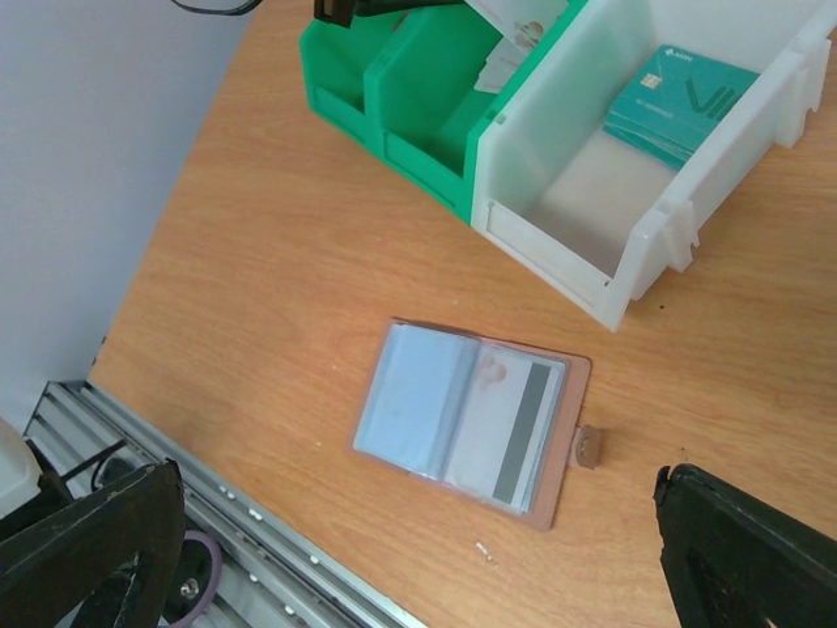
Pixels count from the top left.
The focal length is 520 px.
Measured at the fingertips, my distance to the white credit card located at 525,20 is 35.7 cm.
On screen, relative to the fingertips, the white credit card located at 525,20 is higher.
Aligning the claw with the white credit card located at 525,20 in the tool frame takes 7.3 cm to the right and 9.9 cm up.
